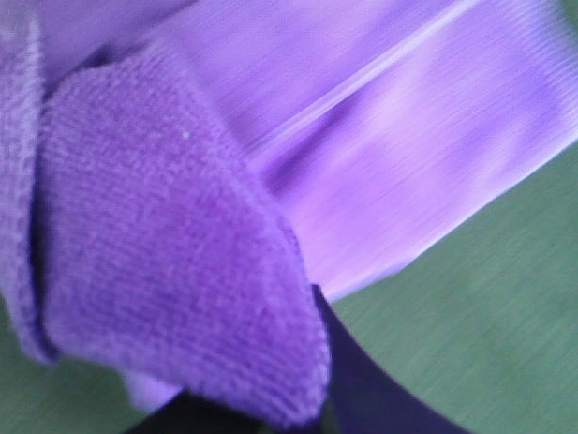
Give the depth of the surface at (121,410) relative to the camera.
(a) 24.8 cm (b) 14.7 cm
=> (b) 14.7 cm
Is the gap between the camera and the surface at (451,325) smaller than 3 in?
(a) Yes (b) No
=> (b) No
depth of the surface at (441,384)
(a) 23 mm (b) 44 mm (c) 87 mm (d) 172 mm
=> (d) 172 mm
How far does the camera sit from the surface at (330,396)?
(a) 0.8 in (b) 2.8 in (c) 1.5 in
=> (b) 2.8 in
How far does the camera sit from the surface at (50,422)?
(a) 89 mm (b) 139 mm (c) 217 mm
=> (b) 139 mm
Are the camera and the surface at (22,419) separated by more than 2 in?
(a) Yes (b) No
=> (a) Yes
